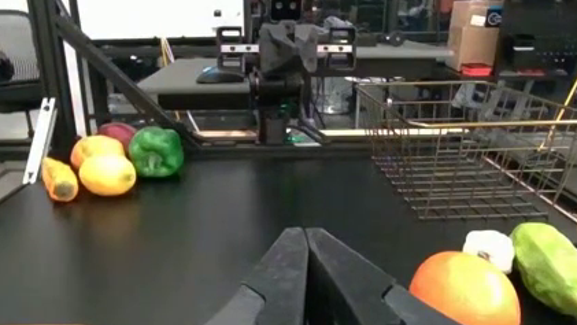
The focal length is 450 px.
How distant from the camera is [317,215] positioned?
0.55m

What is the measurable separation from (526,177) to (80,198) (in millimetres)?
654

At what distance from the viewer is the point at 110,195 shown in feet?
1.98

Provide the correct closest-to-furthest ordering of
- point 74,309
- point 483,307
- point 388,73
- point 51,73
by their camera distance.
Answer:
1. point 483,307
2. point 74,309
3. point 51,73
4. point 388,73

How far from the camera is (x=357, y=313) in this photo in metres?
0.07

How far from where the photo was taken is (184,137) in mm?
764

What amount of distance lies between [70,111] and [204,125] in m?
0.30

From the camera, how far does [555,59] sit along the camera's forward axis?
2418 millimetres

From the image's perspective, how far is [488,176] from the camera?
688 millimetres

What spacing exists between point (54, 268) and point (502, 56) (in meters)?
2.54

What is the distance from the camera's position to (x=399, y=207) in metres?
0.57

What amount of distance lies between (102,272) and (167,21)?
44.61 inches

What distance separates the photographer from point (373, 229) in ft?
1.68

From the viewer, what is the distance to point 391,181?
66.1 centimetres

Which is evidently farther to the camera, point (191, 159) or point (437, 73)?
point (437, 73)

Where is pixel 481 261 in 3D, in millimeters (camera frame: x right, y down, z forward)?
(139, 72, 326)

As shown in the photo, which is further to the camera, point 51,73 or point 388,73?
point 388,73

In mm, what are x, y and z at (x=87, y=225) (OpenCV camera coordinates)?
(-239, 75, 514)

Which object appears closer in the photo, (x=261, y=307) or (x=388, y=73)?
(x=261, y=307)

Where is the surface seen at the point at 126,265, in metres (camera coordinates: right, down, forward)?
(-0.162, 0.103, 0.434)

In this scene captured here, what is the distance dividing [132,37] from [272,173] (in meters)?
0.96

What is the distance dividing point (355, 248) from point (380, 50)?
0.80 m

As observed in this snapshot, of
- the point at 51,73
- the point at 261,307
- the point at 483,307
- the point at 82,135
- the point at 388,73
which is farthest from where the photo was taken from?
the point at 388,73
